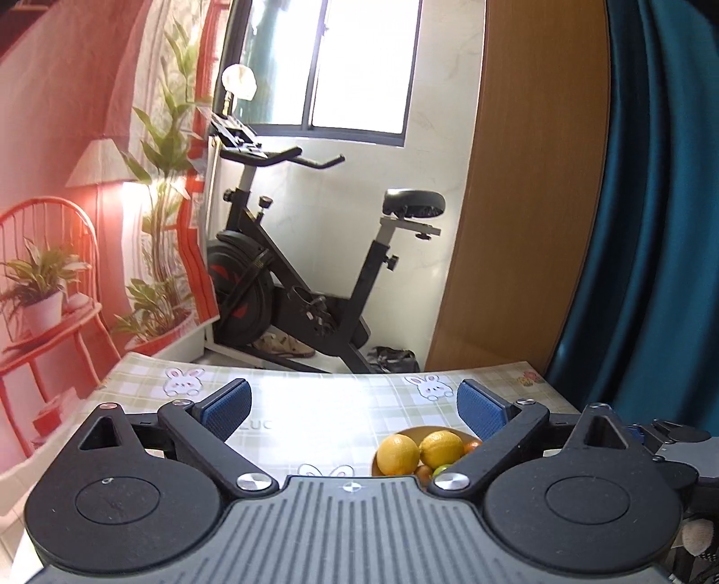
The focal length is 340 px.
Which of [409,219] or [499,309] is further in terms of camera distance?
[409,219]

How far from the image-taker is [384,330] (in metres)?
1.482

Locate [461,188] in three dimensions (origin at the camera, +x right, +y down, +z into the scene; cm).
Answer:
(42.6, -45.1, 121.6)

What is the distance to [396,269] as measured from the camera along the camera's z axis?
1381 millimetres

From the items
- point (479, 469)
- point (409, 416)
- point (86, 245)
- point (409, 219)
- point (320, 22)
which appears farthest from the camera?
point (320, 22)

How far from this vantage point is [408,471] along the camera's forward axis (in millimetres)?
372

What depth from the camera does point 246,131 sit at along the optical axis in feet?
3.813

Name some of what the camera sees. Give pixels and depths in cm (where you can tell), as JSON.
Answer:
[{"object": "lemons", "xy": [398, 454], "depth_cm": 37.9}, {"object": "plate", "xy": [411, 432]}]

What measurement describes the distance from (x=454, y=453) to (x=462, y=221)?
19.16 inches

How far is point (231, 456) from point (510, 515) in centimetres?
6.0

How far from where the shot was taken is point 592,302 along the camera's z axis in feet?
1.989

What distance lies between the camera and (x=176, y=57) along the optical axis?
72.5 cm

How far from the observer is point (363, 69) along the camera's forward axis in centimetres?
124.8

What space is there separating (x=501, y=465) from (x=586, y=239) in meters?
0.741

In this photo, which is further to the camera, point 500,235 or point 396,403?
point 500,235

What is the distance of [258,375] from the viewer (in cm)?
57.7

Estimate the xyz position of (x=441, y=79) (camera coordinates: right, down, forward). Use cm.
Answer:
(35.8, -90.7, 110.5)

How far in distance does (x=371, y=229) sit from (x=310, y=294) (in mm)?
448
